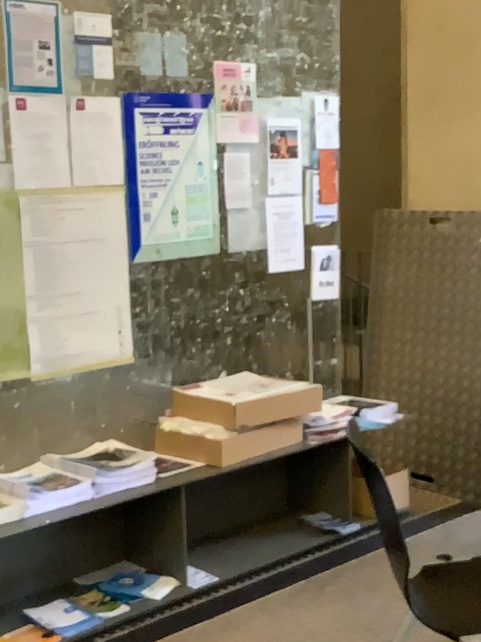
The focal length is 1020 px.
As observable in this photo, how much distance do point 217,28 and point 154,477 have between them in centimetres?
168

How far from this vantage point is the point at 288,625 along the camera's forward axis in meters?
3.22

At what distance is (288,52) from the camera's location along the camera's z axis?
4076 millimetres

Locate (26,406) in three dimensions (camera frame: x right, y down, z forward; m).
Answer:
(-0.72, 0.28, 3.41)

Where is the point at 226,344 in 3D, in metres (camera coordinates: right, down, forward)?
(-0.06, 0.09, 4.02)

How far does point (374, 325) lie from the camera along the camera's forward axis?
4837mm

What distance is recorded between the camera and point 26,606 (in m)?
3.29

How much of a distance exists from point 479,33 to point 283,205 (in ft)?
3.74

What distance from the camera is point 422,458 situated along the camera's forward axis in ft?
14.6

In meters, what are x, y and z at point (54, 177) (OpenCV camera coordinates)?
(-0.61, -0.47, 3.35)

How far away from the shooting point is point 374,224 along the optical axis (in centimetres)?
482

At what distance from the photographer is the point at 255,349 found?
4152mm

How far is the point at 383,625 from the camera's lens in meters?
3.20

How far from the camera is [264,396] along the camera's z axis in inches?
147
